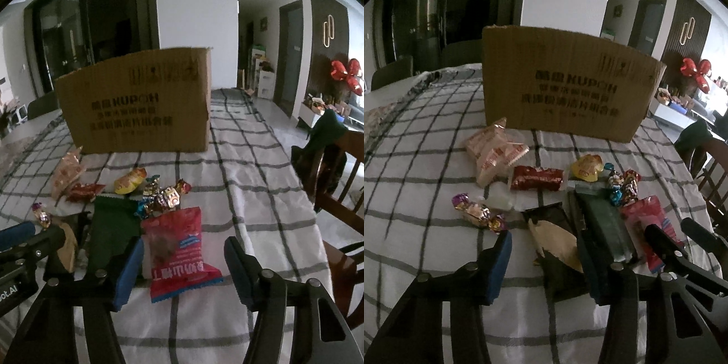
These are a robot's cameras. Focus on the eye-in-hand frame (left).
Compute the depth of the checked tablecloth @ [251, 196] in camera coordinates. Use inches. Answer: 7.3 in
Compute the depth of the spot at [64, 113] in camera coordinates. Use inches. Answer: 8.5 in
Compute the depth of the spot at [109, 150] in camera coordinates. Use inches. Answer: 10.5 in
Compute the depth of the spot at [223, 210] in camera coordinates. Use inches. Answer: 6.8 in
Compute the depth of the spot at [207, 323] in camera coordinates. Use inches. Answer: 3.8 in
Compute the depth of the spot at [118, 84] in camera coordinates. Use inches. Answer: 7.2 in
